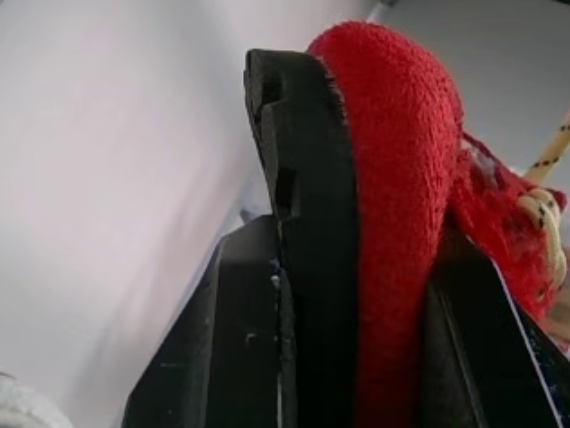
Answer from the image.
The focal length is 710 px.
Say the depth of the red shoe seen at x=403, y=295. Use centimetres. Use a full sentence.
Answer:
The distance from the camera to the red shoe seen at x=403, y=295 is 7.6 cm.
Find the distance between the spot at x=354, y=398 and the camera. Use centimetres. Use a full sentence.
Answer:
The distance between the lens and the spot at x=354, y=398 is 7.9 cm.
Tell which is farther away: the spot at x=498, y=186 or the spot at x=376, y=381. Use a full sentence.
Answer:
Of the spot at x=498, y=186 and the spot at x=376, y=381, the one sitting further away is the spot at x=498, y=186.
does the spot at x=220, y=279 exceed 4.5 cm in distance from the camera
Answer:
yes
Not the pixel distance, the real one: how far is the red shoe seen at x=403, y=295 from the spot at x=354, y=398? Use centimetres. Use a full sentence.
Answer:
The segment joining the red shoe seen at x=403, y=295 and the spot at x=354, y=398 has a length of 1.3 cm.
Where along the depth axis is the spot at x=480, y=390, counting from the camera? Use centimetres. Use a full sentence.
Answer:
From the lens, the spot at x=480, y=390 is about 6.5 cm away.
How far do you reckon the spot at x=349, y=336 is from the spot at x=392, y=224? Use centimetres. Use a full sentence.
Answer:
In the real scene, the spot at x=349, y=336 and the spot at x=392, y=224 are separated by 1.3 cm, point to point.
